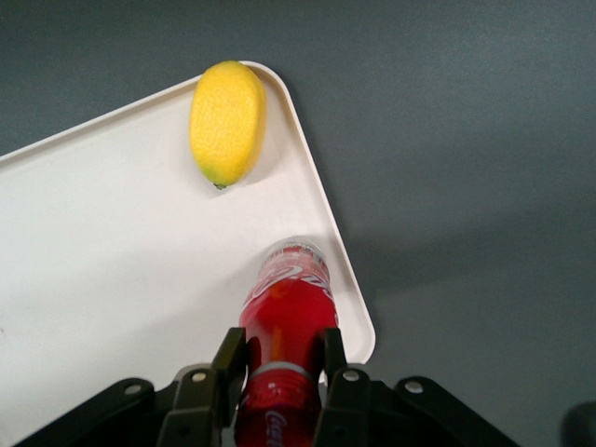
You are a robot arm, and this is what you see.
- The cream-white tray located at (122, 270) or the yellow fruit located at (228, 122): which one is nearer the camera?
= yellow fruit
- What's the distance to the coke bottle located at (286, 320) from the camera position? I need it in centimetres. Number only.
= 14.4
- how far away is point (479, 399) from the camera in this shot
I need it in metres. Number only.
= 0.311
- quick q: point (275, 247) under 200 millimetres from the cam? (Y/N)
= N.
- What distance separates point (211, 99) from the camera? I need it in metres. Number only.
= 0.220
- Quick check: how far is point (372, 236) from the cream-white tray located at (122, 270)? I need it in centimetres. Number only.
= 20.3
